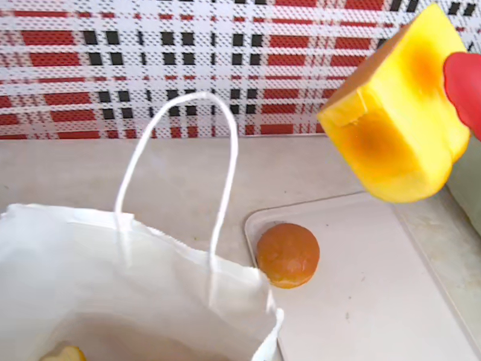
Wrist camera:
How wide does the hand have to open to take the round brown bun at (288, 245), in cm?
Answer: 9.0 centimeters
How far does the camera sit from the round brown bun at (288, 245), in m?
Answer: 0.576 meters
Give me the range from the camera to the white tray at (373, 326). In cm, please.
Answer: 57.1 centimeters
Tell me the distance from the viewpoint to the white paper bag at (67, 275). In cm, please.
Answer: 35.3 centimeters
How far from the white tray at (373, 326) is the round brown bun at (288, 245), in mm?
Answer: 159 millimeters
